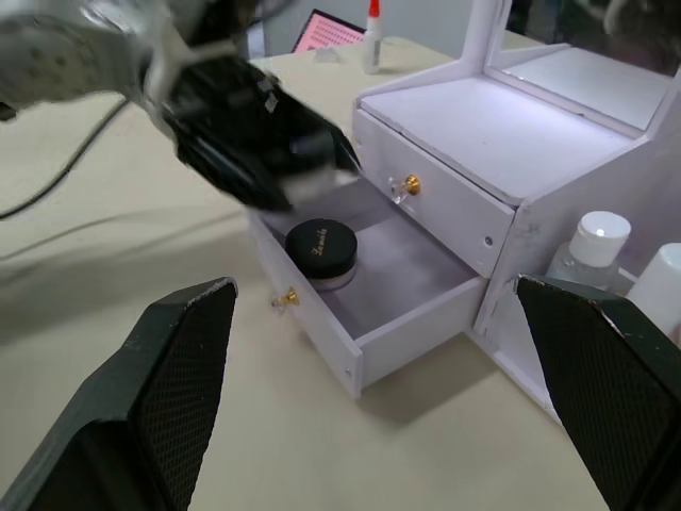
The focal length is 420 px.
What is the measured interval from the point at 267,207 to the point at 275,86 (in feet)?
0.282

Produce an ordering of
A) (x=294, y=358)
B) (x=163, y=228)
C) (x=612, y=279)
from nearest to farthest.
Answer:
1. (x=612, y=279)
2. (x=294, y=358)
3. (x=163, y=228)

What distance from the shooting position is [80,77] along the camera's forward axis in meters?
0.254

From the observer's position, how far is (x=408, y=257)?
0.342 m

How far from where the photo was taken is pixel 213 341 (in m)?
0.085

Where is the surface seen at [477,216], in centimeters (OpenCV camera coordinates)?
(8.0, -2.2, 23.8)

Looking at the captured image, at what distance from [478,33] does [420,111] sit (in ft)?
0.349

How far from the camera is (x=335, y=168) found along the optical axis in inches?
9.80

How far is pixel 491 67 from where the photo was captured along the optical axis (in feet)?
1.203

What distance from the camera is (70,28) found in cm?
23.7

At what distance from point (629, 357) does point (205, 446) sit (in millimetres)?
75

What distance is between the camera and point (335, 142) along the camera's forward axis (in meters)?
0.248

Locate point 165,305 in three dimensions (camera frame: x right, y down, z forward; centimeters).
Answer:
(-3.1, 0.9, 7.5)

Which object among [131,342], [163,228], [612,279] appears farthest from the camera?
[163,228]

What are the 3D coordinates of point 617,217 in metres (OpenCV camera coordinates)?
(0.140, -0.019, 0.205)

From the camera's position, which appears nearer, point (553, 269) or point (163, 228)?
point (553, 269)

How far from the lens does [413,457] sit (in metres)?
0.241

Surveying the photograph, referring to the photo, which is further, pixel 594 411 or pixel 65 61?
pixel 65 61

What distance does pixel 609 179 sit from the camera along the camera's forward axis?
0.240m

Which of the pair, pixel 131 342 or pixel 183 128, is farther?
pixel 183 128

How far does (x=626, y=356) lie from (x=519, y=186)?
0.176 meters

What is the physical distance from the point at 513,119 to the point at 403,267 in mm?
135

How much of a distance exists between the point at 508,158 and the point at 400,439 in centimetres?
18.0
